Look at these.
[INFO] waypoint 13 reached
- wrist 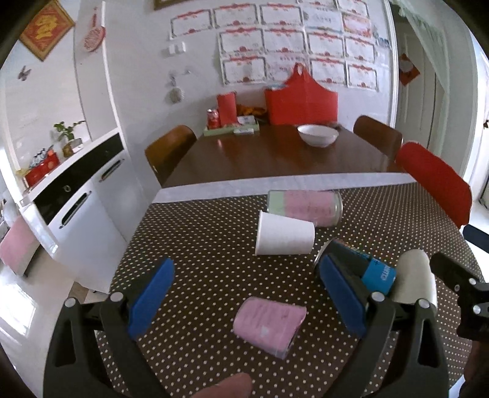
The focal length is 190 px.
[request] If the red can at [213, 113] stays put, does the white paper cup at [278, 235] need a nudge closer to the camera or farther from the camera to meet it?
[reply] Farther
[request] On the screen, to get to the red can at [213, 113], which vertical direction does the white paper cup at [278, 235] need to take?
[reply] Up
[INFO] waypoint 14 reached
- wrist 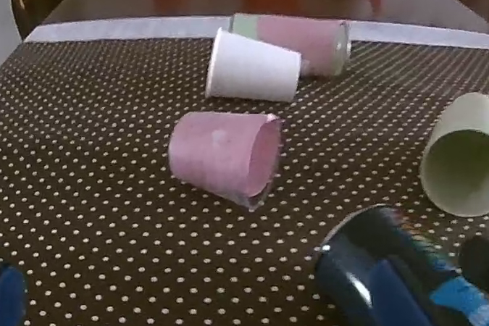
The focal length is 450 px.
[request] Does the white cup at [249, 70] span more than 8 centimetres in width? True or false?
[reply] False
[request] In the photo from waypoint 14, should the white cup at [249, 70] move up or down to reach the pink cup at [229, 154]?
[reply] Down
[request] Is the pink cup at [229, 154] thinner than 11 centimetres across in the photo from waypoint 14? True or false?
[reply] True
